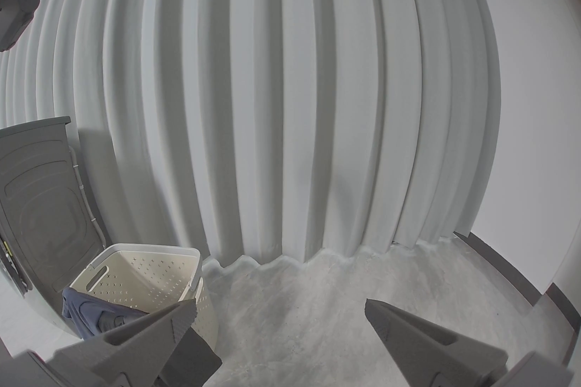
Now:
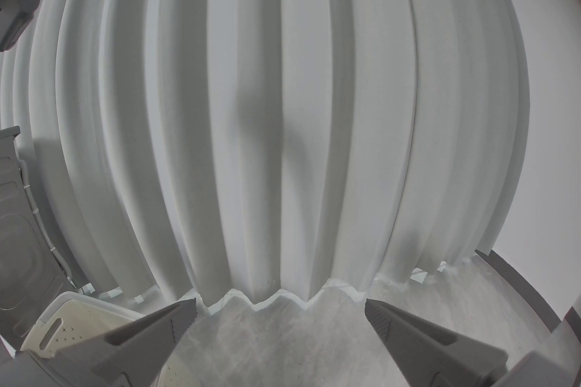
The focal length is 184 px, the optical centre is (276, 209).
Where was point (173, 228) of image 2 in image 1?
[200, 202]
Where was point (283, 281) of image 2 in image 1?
[284, 247]
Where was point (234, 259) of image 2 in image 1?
[246, 226]
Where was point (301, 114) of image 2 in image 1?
[297, 118]
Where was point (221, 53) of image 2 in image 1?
[242, 75]
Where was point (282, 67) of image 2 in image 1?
[284, 85]
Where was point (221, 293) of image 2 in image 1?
[234, 257]
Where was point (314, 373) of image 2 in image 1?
[309, 314]
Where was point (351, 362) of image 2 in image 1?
[339, 308]
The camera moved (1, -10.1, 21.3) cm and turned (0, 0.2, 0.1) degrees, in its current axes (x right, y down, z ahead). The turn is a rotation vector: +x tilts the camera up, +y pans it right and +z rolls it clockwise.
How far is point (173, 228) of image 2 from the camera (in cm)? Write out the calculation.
Same point in image 1: (200, 202)
Lens distortion: too large to triangulate
Depth: about 59.9 cm
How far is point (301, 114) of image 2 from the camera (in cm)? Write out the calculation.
Same point in image 1: (297, 118)
Lens distortion: too large to triangulate
Depth: about 44.9 cm
